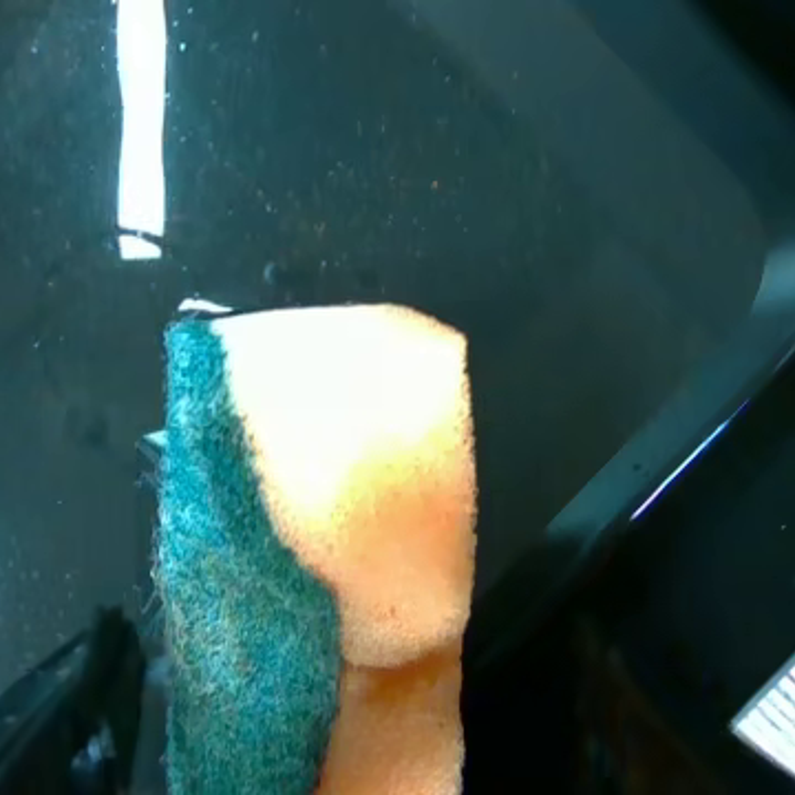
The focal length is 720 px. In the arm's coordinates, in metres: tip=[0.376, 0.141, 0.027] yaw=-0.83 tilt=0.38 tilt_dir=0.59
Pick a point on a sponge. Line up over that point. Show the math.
Sponge: pixel (350, 486)
Where the gripper would land: (343, 653)
Error right in the picture ≈ 0.000 m
Error up in the picture ≈ 0.025 m
Picture right, in the arm's axes = (cos(yaw), sin(yaw)) = (cos(-0.83), sin(-0.83)) = (0.675, -0.738)
Picture up, in the arm's axes = (-sin(yaw), cos(yaw)) = (0.738, 0.675)
Move = error right × picture right + error up × picture up = 0.000 × (0.675, -0.738) + 0.025 × (0.738, 0.675) = (0.018, 0.017) m
New position = tip + move = (0.376, 0.141) + (0.018, 0.017) = (0.394, 0.158) m
Length of the move = √(0.018² + 0.017²) = 0.025 m
Lined up to begin with (within 0.02 m)? 0.025 ≥ 0.02, so no
